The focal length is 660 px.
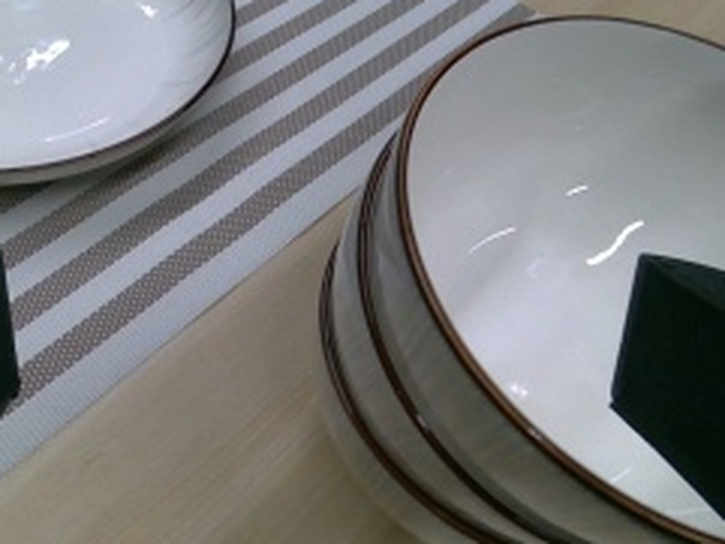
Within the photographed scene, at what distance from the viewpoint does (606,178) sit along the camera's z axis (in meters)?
0.18

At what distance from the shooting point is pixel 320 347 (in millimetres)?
177

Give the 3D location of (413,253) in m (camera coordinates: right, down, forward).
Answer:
(0.008, -0.003, 0.115)

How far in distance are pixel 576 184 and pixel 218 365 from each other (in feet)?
0.41

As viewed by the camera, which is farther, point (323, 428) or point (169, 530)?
point (323, 428)

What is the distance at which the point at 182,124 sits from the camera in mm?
276

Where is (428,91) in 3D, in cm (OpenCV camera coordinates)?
(1.3, -3.7, 13.7)

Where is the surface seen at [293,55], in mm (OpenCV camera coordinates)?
(-34, -106, 314)

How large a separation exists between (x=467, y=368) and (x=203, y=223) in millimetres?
167

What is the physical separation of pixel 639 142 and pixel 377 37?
19.1 cm

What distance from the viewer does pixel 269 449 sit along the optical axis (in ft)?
0.70

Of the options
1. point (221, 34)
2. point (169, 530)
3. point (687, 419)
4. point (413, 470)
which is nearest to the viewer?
point (687, 419)

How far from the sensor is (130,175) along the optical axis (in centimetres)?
25.5

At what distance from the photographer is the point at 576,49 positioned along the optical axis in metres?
0.16

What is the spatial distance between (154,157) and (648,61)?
181 millimetres

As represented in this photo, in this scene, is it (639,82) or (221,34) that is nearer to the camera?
(639,82)

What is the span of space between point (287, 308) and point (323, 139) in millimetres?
87

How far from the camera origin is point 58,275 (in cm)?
22.5

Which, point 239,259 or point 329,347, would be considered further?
point 239,259

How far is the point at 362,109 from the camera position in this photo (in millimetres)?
306

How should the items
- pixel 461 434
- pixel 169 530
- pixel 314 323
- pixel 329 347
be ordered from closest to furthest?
pixel 461 434, pixel 329 347, pixel 169 530, pixel 314 323

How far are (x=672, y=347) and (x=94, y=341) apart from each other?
7.22 inches

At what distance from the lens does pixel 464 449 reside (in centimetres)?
12.4
